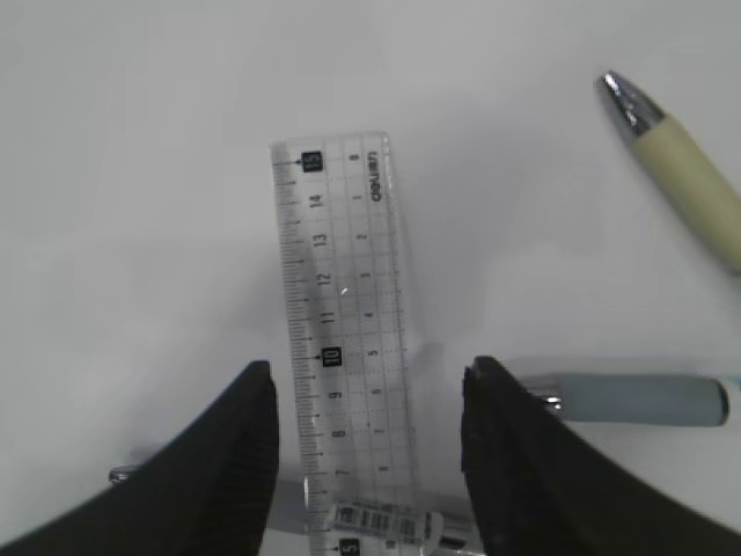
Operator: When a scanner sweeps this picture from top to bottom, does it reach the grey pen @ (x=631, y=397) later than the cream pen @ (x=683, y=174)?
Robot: yes
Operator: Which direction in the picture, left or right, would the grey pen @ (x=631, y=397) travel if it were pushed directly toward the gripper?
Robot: left
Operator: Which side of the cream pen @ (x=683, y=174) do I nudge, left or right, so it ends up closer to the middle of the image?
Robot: right
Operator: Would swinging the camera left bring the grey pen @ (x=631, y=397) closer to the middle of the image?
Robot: no
